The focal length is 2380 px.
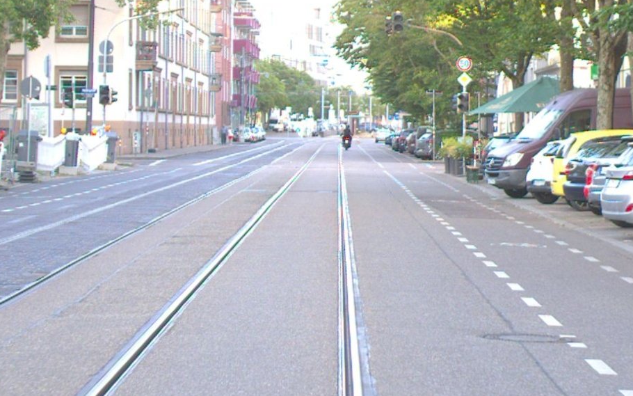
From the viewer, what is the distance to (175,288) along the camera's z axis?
75.1ft

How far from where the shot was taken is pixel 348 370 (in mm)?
15279

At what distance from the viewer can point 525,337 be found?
18601mm

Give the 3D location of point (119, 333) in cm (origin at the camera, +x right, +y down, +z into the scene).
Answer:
(-148, 101, 1799)

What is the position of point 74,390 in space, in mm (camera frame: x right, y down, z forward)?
(-1416, 1118, 14040)

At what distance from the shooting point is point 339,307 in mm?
20419

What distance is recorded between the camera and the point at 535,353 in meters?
17.1

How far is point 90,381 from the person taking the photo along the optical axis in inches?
572

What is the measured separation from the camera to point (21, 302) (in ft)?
71.0

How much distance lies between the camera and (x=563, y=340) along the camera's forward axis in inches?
727

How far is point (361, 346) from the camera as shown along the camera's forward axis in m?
17.0
